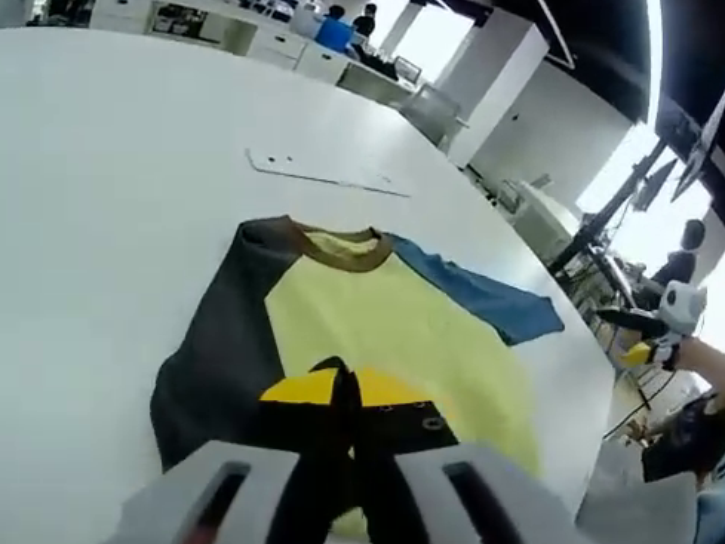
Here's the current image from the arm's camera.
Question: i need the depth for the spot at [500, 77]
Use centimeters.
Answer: 319.3 centimeters

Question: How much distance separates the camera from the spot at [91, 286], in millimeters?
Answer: 158 millimeters

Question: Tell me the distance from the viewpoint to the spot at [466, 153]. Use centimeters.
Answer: 413.9 centimeters

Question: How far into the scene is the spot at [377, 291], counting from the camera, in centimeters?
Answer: 31.3 centimeters

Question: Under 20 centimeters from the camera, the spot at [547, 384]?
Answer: No

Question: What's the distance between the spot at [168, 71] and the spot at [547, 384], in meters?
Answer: 0.827 meters

